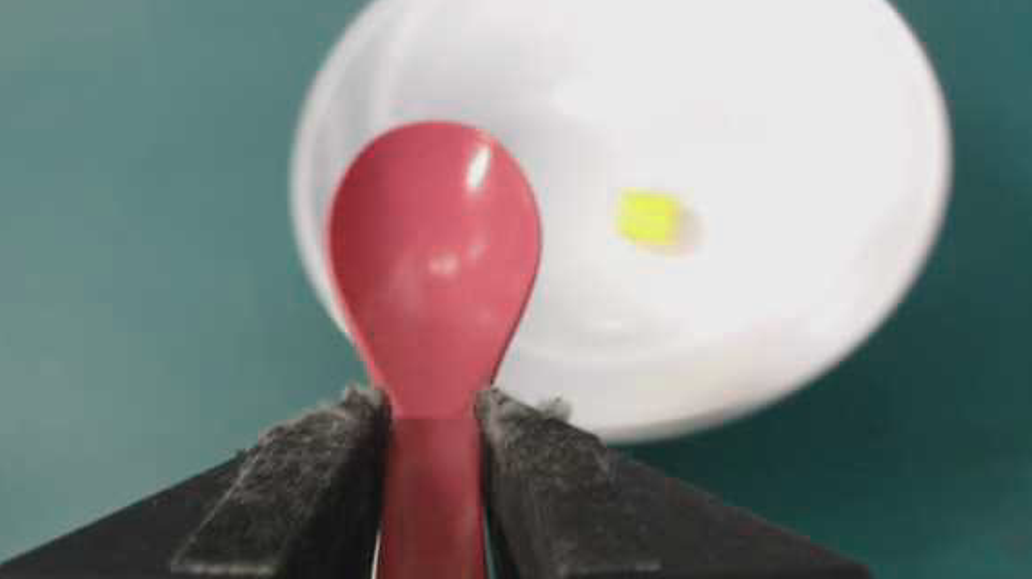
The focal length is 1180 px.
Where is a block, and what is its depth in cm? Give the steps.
Location: (647, 218)
Edges: (650, 248), (660, 192)
Size in pixels = sqrt((660 - 650)^2 + (248 - 192)^2) = 57 px
Actual size: about 1.6 cm
Distance = focal length * actual size / size in pixels = 1180 * 1.6 / 57 = 33.1 cm
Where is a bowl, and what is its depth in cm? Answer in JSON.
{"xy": [825, 89], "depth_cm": 31.7}
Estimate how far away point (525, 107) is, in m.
0.348
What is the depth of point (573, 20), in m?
0.340
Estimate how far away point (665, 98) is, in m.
0.347
